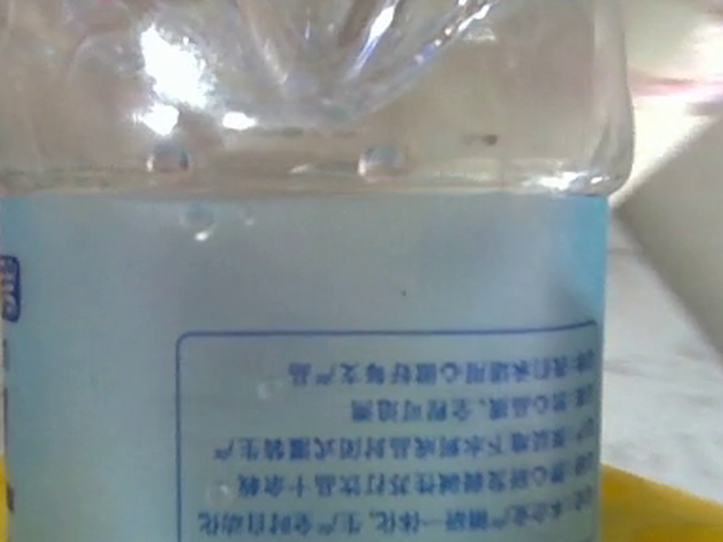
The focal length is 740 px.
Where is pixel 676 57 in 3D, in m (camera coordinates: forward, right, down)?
(0.369, 0.153, -0.104)

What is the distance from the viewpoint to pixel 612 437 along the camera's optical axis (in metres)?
0.602

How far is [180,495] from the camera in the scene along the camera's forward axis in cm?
5.1

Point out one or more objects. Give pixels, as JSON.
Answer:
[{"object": "clear bottle", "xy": [301, 274]}]

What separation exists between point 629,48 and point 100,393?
0.365 meters

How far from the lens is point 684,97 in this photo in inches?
15.56

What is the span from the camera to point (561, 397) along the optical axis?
0.056 meters

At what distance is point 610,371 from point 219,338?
650 mm

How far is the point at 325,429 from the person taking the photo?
0.165ft

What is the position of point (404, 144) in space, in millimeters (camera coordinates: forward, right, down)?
(54, 3, -9)

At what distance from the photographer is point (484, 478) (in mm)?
52

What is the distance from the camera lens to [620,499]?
0.265 feet

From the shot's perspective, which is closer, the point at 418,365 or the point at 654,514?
the point at 418,365

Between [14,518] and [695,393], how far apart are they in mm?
722

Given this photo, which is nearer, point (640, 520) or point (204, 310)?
point (204, 310)

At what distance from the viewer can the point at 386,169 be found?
0.054 m

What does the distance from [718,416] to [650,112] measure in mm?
396
